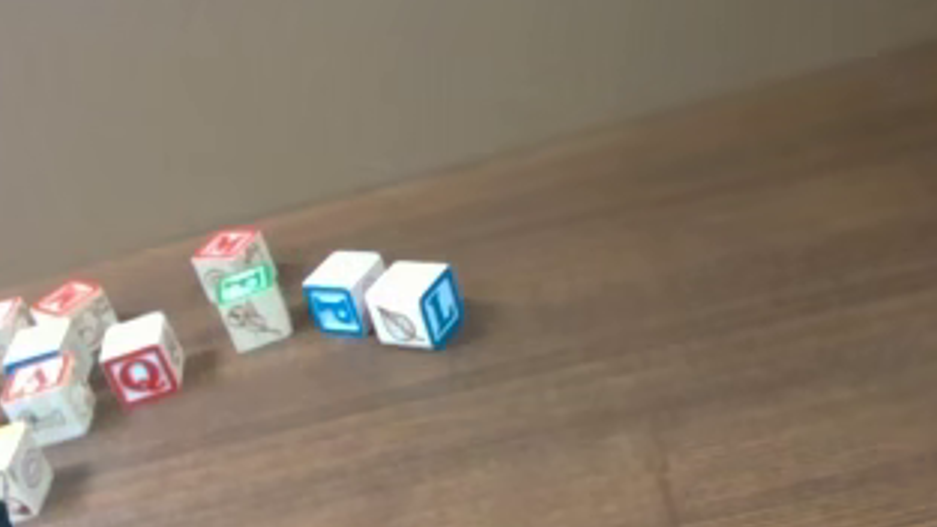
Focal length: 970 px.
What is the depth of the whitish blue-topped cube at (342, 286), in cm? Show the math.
Real span ≈ 4.1 cm
Edge pixels: (342, 253), (342, 333)
Apparent span = 333 - 253 = 80 px
Depth = focal length * real span / apparent span = 970 * 4.1 / 80 = 49.7 cm
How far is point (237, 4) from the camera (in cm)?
57.6
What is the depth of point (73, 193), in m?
0.622
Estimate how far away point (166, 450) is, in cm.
43.5
